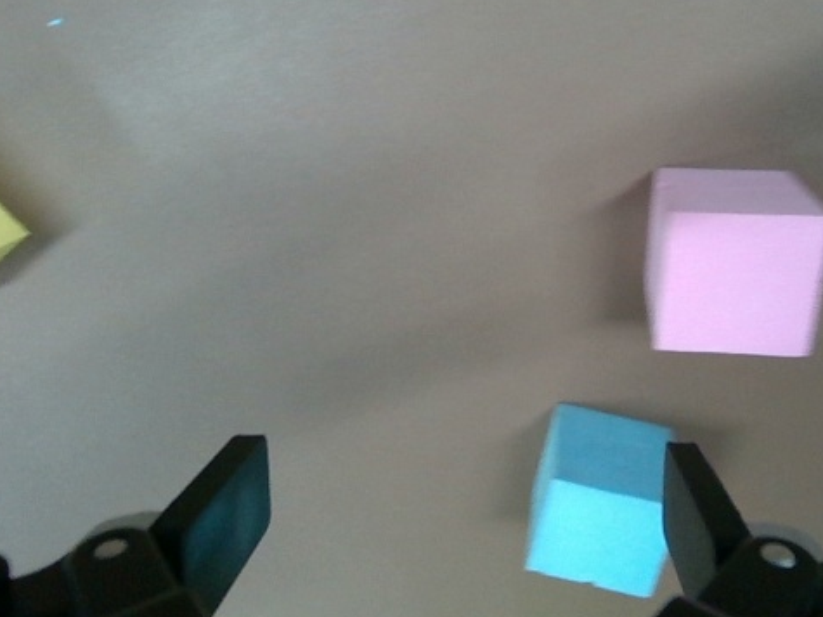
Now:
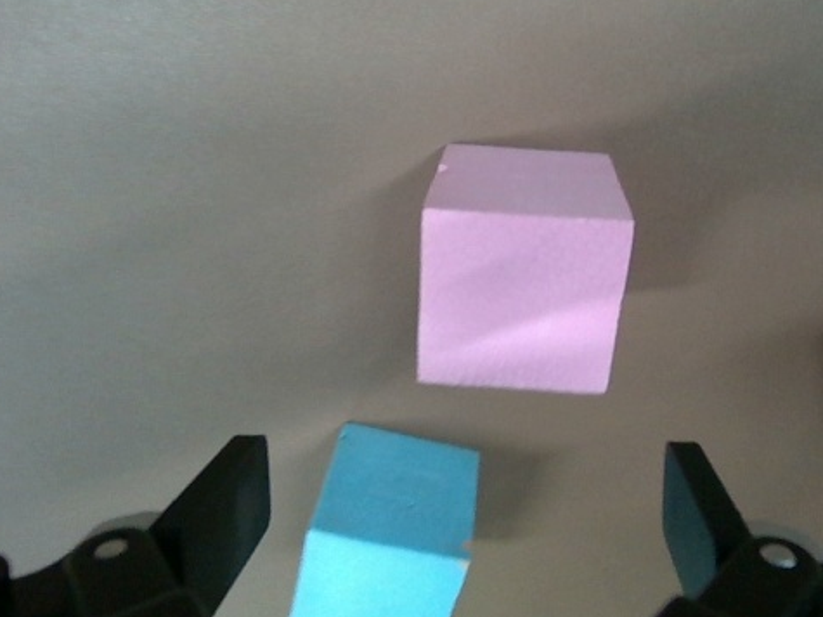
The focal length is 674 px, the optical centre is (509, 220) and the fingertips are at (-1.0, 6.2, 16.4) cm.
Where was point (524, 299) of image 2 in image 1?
[741, 281]
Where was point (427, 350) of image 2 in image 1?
[662, 323]
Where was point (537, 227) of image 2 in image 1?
[751, 225]
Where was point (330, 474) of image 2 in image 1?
[554, 440]
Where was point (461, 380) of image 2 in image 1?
[689, 347]
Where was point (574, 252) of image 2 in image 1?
[780, 243]
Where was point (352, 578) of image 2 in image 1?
[585, 522]
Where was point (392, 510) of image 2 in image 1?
[612, 468]
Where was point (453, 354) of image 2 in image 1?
[683, 326]
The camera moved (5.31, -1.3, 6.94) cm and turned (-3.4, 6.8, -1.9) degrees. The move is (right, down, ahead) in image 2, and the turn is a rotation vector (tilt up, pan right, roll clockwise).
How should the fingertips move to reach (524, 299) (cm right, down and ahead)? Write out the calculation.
Same point in image 1: (741, 281)
Lens distortion: small
With the camera's turn undone = (741, 281) rotated by (3.4, -6.8, 1.9) degrees = (653, 246)
Parallax in x = 653 − 524 = 129 px
Pixels from centre = 653 − 509 = 144 px
Depth = (focal length × move right − pixels from centre × move ahead) / parallax = (674 × 5.31 − 144 × 6.94) / 129 = (3578.94 − 999.36) / 129 = 2579.58 / 129 = 20.0 cm
Right of the camera = (x − centre x) × depth / focal length = (524 − 509) × 20.0 / 674 = 0.4 cm
Down from the camera = (y − centre y) × depth / focal length = (299 − 220) × 20.0 / 674 = 2.3 cm
From the fingertips = (right, down, depth) − fingertips = (0.4, 2.3, 20.0) − (-1.0, 6.2, 16.4) = (1.4, -3.9, 3.6) cm
Between the fingers? no
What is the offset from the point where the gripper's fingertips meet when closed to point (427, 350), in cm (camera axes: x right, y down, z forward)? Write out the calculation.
Same point in image 1: (662, 323)
Lens distortion: small
With the camera's turn undone = (662, 323) rotated by (3.4, -6.8, 1.9) degrees = (576, 284)
Parallax in x = 576 − 427 = 149 px
Pixels from centre = 576 − 509 = 67 px
Depth = (focal length × move right − pixels from centre × move ahead) / parallax = (674 × 5.31 − 67 × 6.94) / 149 = (3578.94 − 464.98) / 149 = 3113.96 / 149 = 20.9 cm
Right of the camera = (x − centre x) × depth / focal length = (427 − 509) × 20.9 / 674 = -2.5 cm
Down from the camera = (y − centre y) × depth / focal length = (350 − 220) × 20.9 / 674 = 4.0 cm
From the fingertips = (right, down, depth) − fingertips = (-2.5, 4.0, 20.9) − (-1.0, 6.2, 16.4) = (-1.5, -2.2, 4.5) cm
Between the fingers? no
